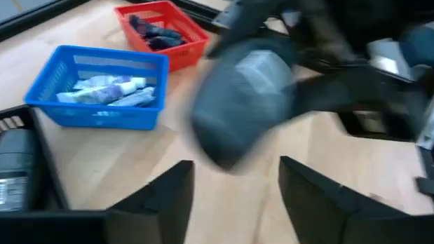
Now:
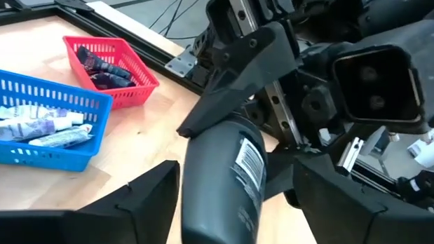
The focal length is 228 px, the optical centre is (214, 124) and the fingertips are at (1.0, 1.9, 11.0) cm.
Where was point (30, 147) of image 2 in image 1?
[107, 108]
